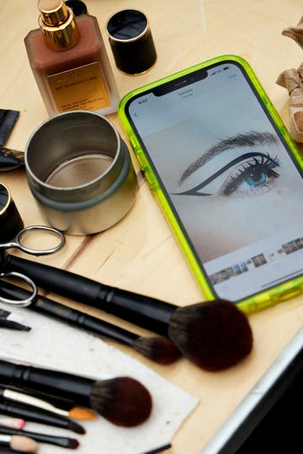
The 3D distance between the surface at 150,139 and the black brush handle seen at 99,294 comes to one hundred five millimetres.
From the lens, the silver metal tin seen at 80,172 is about six hundred eighteen millimetres away.
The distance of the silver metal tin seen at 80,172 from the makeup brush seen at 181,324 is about one hundred twenty-seven millimetres.
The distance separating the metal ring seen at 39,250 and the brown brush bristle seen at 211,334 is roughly one hundred thirty-one millimetres.
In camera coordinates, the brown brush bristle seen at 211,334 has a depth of five hundred thirty millimetres.
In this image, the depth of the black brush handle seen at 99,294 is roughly five hundred sixty-eight millimetres.
